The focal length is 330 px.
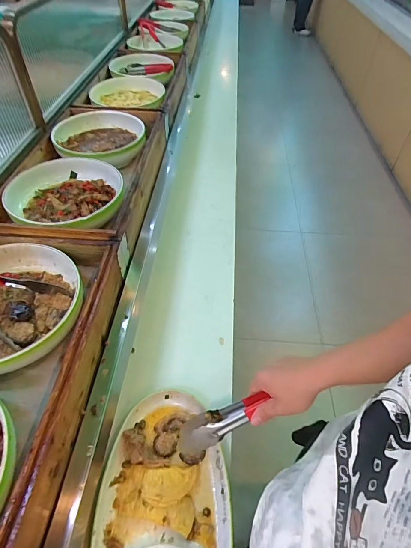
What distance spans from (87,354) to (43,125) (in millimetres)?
682

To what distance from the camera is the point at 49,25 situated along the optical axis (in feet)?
4.416

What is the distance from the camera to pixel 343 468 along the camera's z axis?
29.3 centimetres

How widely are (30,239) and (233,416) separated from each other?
464mm

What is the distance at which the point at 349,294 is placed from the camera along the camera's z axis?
1.730m

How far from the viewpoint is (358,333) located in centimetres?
160.5

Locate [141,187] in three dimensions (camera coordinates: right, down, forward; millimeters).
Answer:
(-145, -197, 754)

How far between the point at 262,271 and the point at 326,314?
1.283ft

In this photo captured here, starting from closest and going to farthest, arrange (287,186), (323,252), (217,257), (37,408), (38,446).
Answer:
(38,446) < (37,408) < (217,257) < (323,252) < (287,186)

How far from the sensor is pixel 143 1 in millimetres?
1936

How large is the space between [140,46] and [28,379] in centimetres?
139.7

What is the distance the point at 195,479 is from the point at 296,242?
62.84 inches

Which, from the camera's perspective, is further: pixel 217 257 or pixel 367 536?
pixel 217 257

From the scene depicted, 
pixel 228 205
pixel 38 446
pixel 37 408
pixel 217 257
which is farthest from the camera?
pixel 228 205

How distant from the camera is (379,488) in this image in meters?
0.250

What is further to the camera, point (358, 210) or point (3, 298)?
point (358, 210)

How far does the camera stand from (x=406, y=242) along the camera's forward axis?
6.250 feet

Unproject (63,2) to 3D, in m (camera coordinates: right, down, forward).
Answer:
(-0.555, -1.059, 1.290)

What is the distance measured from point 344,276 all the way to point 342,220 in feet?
1.462

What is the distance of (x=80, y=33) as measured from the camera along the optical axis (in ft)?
4.609

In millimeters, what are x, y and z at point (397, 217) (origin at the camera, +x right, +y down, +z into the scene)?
(1165, -341, 2007)

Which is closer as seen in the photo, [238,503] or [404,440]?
[404,440]

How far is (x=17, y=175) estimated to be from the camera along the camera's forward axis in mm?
762
